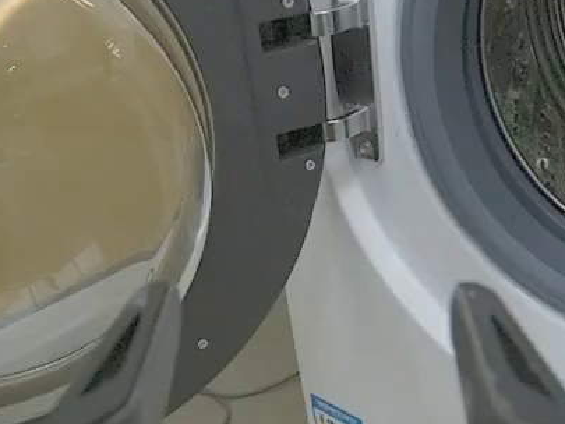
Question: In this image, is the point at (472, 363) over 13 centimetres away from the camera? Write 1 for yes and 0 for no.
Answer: 0

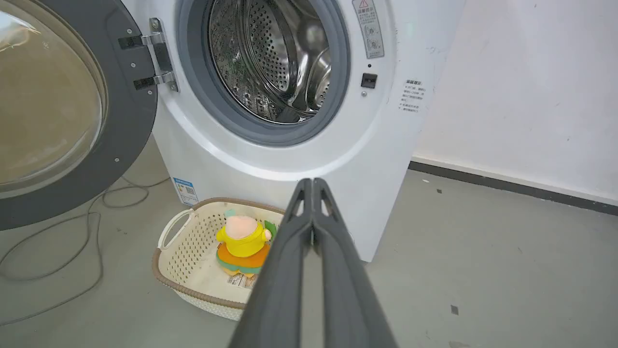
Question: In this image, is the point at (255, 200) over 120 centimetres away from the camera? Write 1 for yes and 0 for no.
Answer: 0

